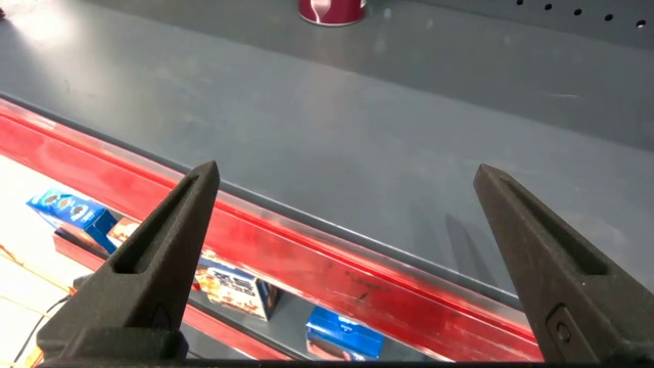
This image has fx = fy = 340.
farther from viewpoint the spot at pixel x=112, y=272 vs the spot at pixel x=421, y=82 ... The spot at pixel x=421, y=82
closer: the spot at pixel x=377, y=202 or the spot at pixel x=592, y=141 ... The spot at pixel x=377, y=202
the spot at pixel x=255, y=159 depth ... 7.4 inches
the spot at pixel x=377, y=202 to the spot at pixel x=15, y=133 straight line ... 9.3 inches
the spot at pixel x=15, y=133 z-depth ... 8.7 inches
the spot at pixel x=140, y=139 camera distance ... 7.7 inches
